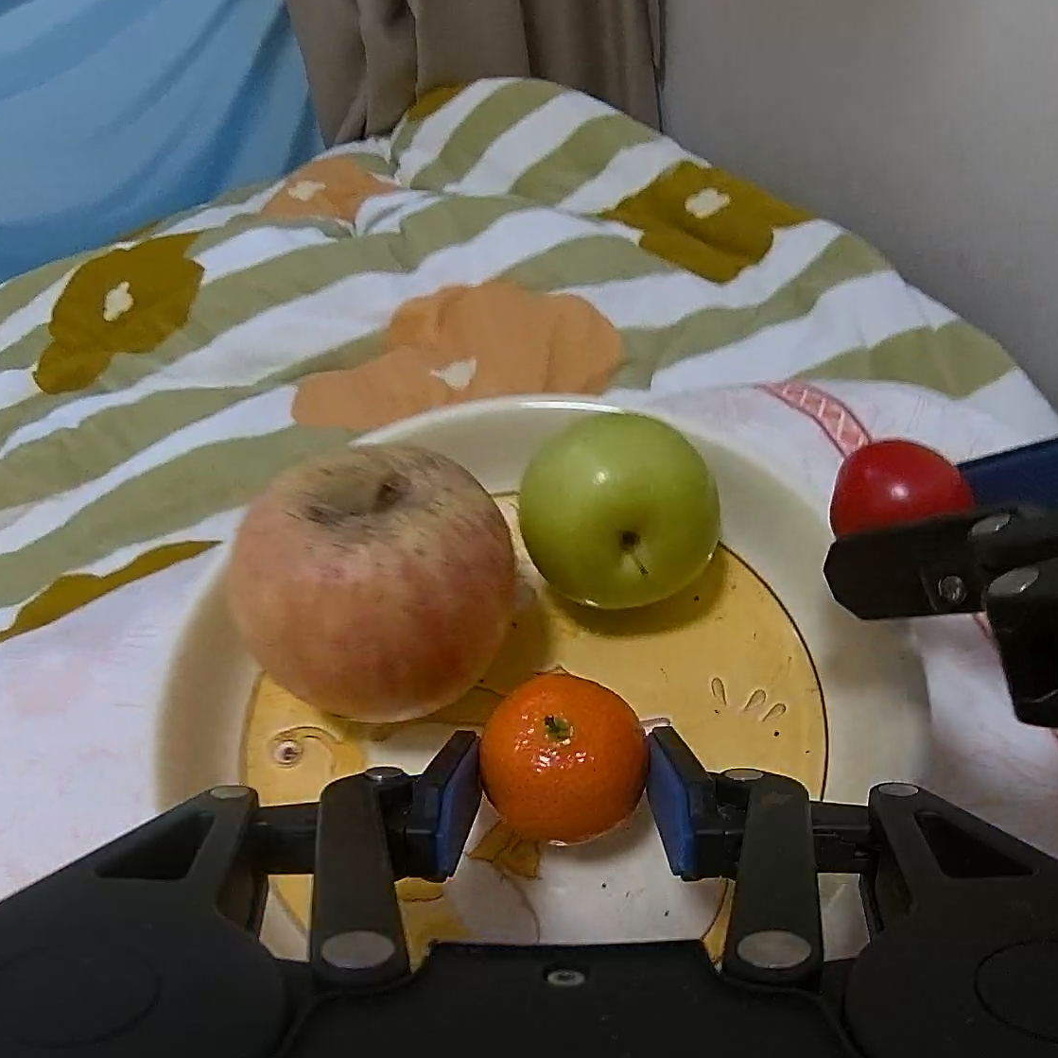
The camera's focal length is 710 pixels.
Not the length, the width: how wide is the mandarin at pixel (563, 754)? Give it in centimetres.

around 3.3 cm

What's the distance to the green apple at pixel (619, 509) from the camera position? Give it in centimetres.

around 17.4 cm

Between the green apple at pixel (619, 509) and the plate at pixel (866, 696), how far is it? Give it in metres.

around 0.079 m

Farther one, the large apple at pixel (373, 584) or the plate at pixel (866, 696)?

the plate

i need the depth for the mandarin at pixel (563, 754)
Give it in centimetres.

around 13.3 cm

